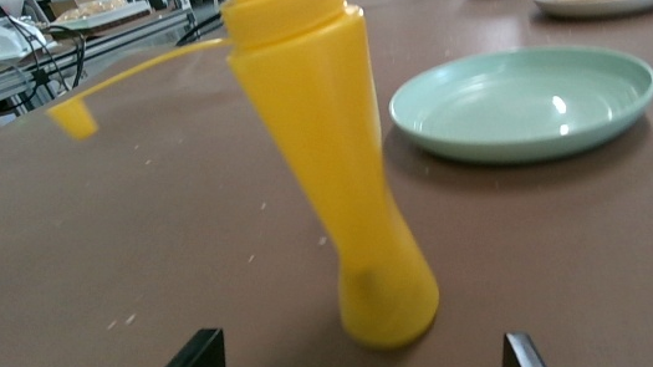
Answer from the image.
Question: Is the gap between the fingertips and the green plate at (539, 103) smaller than 20 cm?
Answer: no

Question: side-to-side offset of the yellow squeeze bottle at (299, 60) from fingertips
(in cm) Use signs: + is right.
Answer: -1.9

Question: How far should the fingers shift up or down, in the wrist frame, to be in line with the yellow squeeze bottle at (299, 60)? (in cm) Positive means down.
Answer: -9.3

Question: What's the camera's distance to the yellow squeeze bottle at (299, 60)? (in cm)
Answer: 14.3

